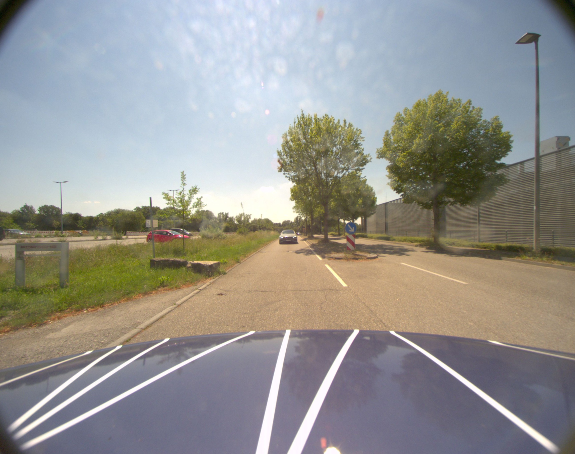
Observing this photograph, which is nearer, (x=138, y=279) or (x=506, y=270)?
(x=138, y=279)

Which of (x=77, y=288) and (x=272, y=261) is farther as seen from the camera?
(x=272, y=261)

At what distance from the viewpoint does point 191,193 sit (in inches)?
461

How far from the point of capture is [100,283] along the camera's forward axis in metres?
5.50

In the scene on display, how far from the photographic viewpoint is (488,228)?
69.6ft

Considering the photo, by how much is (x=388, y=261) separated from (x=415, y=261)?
103 centimetres

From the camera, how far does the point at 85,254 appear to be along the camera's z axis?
26.7 feet

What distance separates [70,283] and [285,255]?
8360mm

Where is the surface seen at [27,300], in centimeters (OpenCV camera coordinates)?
(-563, 152, 435)

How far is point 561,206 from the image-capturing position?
1542 cm

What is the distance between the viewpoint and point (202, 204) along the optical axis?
12.6 metres

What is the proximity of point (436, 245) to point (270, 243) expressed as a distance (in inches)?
562

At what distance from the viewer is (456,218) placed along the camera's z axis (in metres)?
25.5

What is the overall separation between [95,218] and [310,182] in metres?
98.9

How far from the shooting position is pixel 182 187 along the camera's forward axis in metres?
11.6

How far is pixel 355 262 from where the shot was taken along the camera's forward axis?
8780 mm

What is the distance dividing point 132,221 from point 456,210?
75833 mm

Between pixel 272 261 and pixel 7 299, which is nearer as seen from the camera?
pixel 7 299

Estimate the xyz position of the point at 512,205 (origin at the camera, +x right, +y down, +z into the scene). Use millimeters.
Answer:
(20878, -2190, 18872)

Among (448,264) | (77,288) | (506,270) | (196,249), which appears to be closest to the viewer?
(77,288)

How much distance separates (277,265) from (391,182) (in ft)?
40.2

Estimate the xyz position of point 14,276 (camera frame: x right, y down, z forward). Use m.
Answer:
(-7.49, 1.30, 5.51)

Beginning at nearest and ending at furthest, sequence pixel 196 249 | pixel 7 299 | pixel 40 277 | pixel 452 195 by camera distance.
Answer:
pixel 7 299 < pixel 40 277 < pixel 196 249 < pixel 452 195
